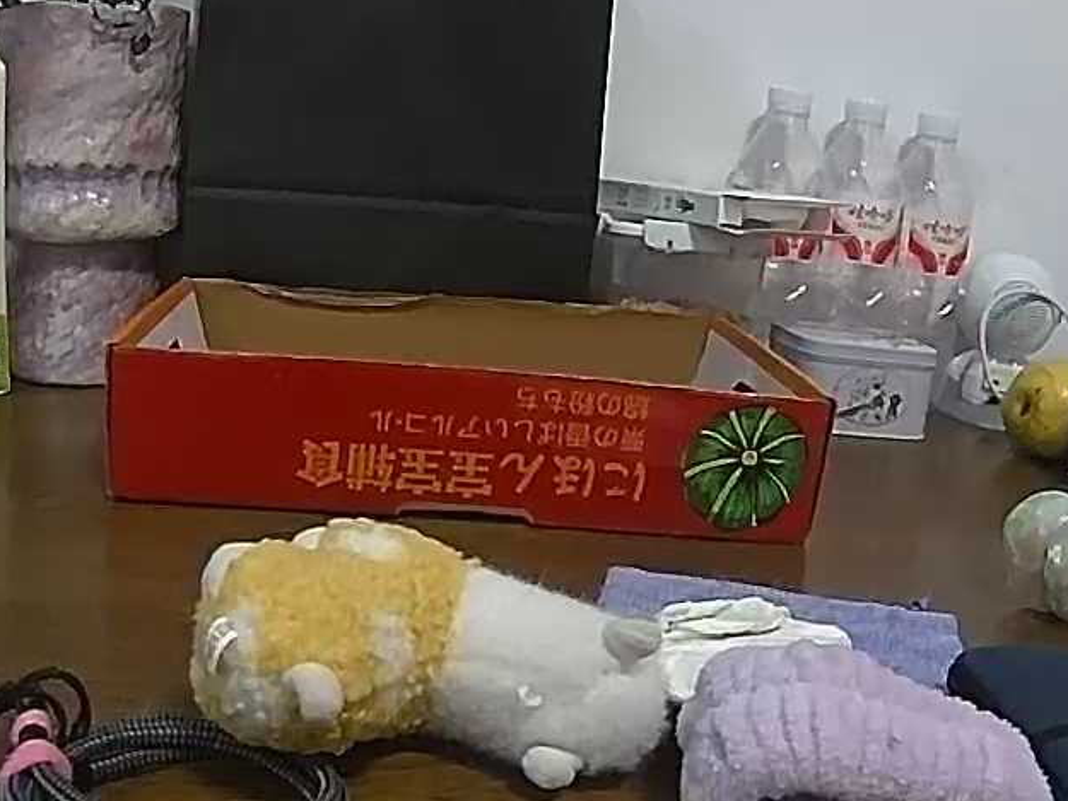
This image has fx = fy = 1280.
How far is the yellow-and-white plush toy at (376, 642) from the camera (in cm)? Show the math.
True size ~ 12.7 cm
Opposite edges: (195, 615), (663, 685)
Size in the image = sqrt((663 - 195)**2 + (685 - 615)**2) = 473 px
Depth = focal length * true size / size in the image = 1280 * 12.7 / 473 = 34.4 cm
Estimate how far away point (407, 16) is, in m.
0.710
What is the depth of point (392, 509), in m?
0.562
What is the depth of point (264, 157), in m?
0.731
